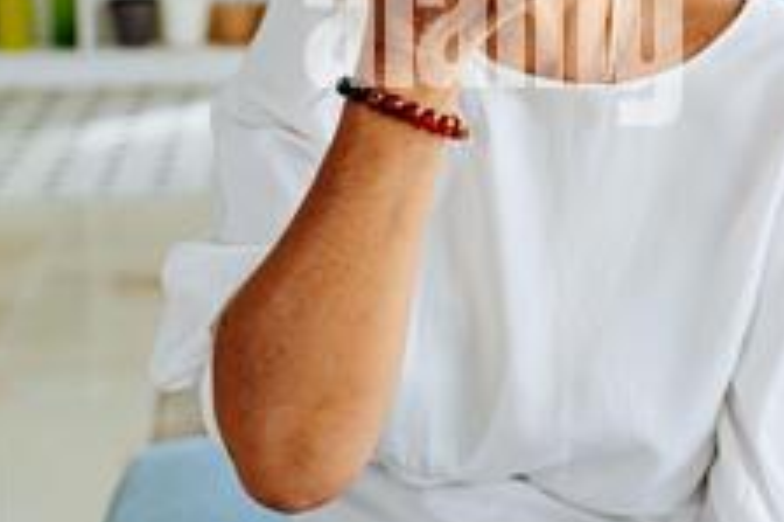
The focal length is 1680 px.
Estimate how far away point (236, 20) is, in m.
4.50
